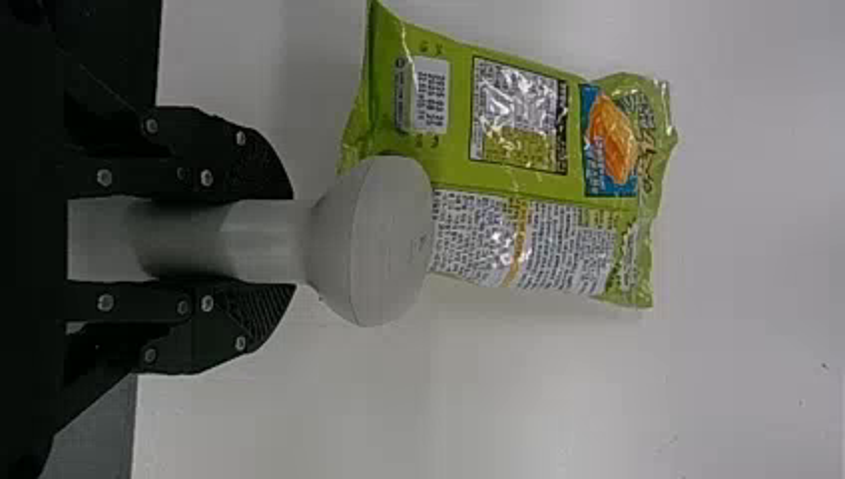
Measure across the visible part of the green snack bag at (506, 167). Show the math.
Real span ≈ 13.1 cm
Edge pixels: (485, 283), (527, 62)
Apparent span = √((527 - 485)² + (283 - 62)²) = 225 px
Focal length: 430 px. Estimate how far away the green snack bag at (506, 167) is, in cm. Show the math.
Distance = focal length · real span / apparent span = 430 · 13.1 / 225 = 25.0 cm
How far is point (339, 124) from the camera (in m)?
0.262
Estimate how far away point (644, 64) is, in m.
0.342
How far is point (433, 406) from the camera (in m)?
0.284
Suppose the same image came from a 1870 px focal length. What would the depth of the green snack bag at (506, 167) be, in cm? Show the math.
Distance = focal length · real span / apparent span = 1870 · 13.1 / 225 = 108.9 cm
